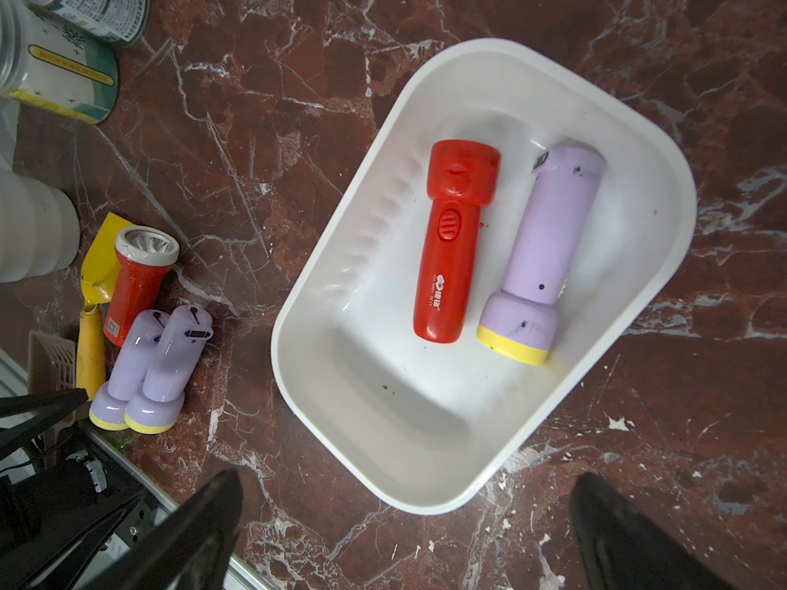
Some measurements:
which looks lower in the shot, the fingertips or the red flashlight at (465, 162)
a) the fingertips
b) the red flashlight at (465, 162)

a) the fingertips

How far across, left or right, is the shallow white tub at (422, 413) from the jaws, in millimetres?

Right by 14 mm.

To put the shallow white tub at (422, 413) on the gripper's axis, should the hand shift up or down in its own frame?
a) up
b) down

b) down

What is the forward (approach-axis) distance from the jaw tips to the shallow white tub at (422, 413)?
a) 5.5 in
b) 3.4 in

a) 5.5 in

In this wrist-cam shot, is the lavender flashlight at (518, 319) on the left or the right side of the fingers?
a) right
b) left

a) right

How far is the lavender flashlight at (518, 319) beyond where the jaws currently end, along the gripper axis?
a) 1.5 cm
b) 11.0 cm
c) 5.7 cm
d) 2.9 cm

b) 11.0 cm

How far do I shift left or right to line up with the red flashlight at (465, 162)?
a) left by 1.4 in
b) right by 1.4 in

b) right by 1.4 in

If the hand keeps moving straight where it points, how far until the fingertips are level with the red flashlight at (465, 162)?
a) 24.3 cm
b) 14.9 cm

b) 14.9 cm

